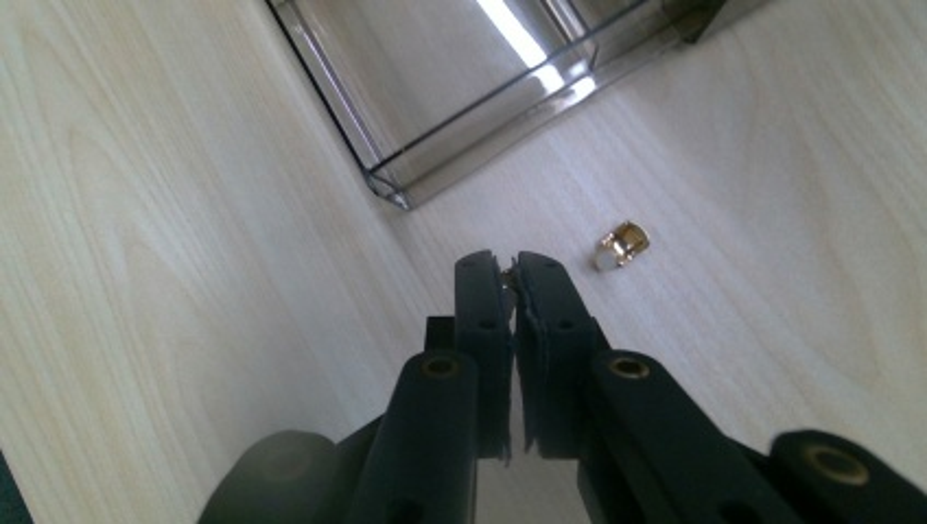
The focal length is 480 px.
What size is the small brass nut seen at (626, 243) along its longest edge?
about 1.6 cm
The small brass nut seen at (626, 243) — depth?
about 13.2 cm
